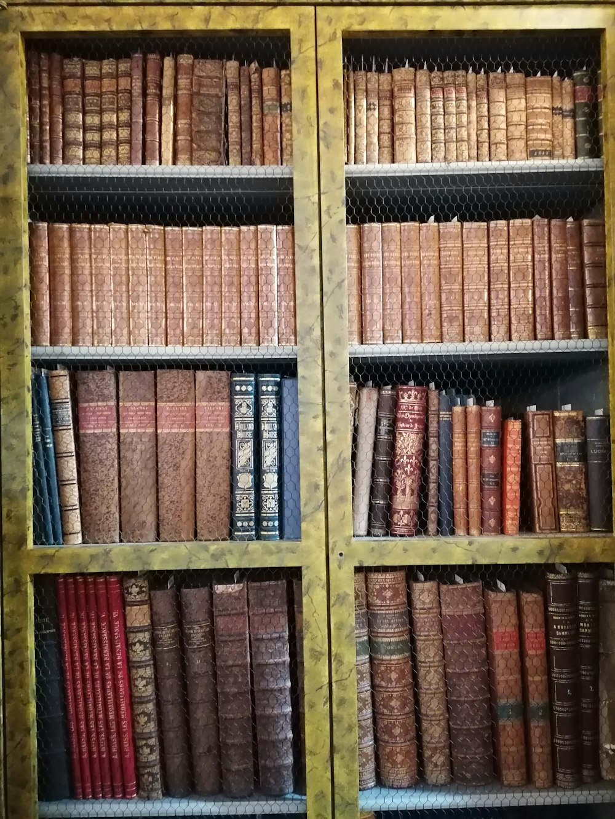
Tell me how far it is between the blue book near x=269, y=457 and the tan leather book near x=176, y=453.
It's about 15.8 cm.
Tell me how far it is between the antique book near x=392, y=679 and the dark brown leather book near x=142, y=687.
It's about 42.0 cm.
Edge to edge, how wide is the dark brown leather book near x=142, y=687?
3.9 cm
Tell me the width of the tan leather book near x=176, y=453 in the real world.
About 5.8 cm, judging by the image.
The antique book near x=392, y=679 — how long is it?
Around 36.5 cm, longest side.
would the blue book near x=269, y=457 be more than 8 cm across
No.
